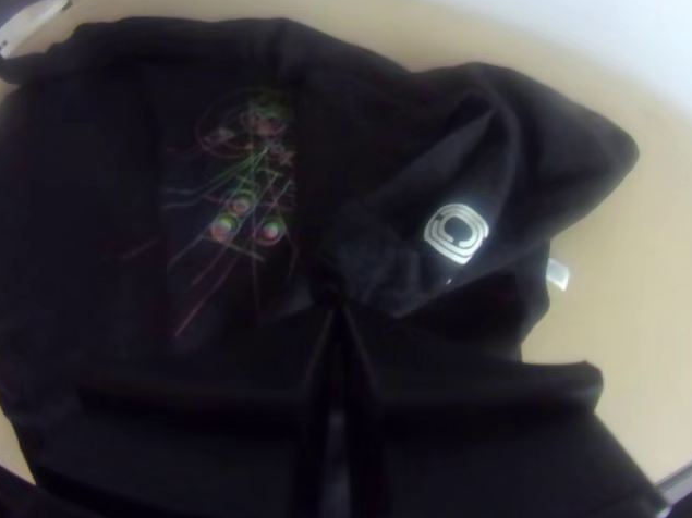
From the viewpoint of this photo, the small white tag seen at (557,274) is 7.8 inches away.
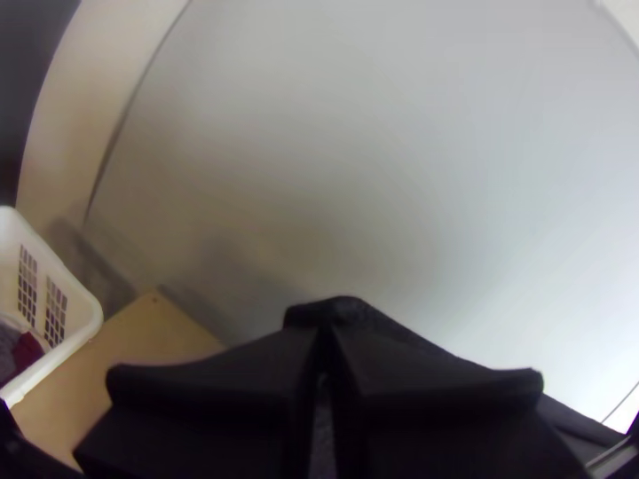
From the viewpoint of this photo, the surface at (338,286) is 24.5 inches away.
